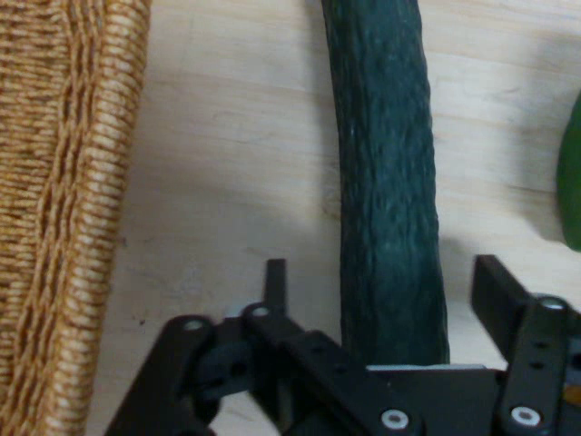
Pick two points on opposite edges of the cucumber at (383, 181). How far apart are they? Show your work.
True size: about 3.3 cm
Opposite edges: (341, 185), (434, 178)
Size in the image = sqrt((434 - 341)^2 + (185 - 178)^2) = 93 px
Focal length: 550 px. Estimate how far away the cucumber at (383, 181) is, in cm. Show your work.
Depth = focal length * true size / size in the image = 550 * 3.3 / 93 = 19.5 cm
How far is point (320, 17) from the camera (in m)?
0.222
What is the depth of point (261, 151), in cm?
21.9
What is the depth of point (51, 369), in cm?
13.9
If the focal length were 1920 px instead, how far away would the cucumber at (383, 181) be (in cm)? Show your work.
Depth = focal length * true size / size in the image = 1920 * 3.3 / 93 = 68.1 cm
